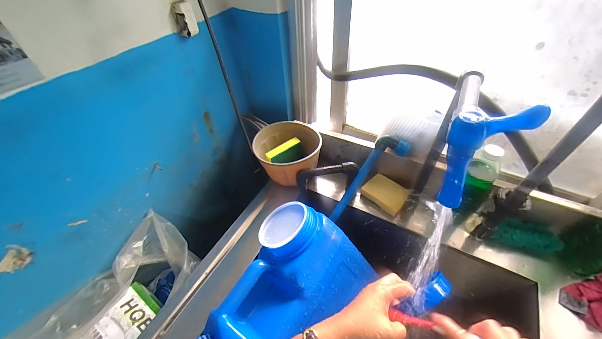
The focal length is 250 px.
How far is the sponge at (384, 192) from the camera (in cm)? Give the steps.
Edges: (367, 181), (402, 205)
Real span: about 10.6 cm
Span in pixels = sqrt((402 - 367)^2 + (205 - 181)^2) = 42 px
Depth = focal length * real span / span in pixels = 250 * 10.6 / 42 = 63.1 cm
